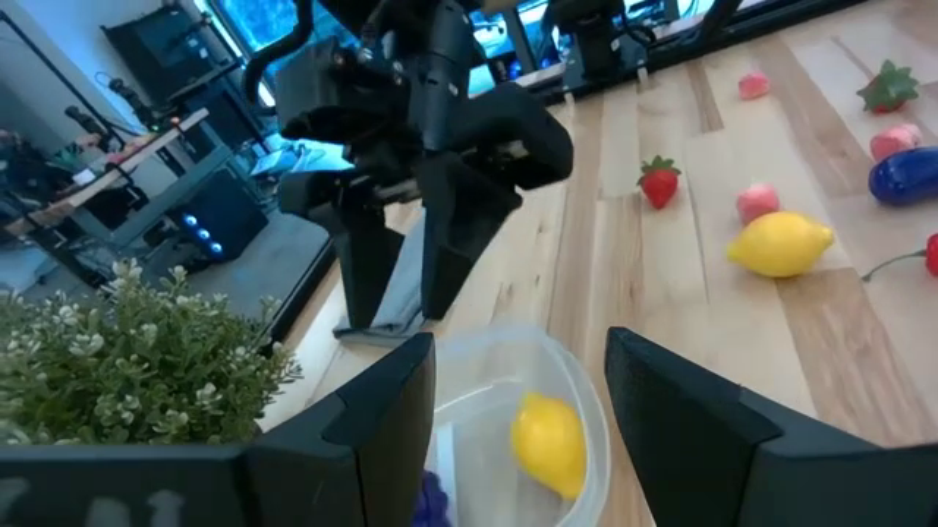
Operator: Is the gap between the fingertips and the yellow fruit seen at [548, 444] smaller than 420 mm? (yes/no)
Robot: Yes
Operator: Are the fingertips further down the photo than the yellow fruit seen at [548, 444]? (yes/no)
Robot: No
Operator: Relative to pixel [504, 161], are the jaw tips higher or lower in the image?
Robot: Lower
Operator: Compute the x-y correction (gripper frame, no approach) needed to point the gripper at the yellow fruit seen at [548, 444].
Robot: 31 mm right / 127 mm down
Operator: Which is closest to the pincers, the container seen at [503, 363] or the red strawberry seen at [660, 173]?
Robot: The container
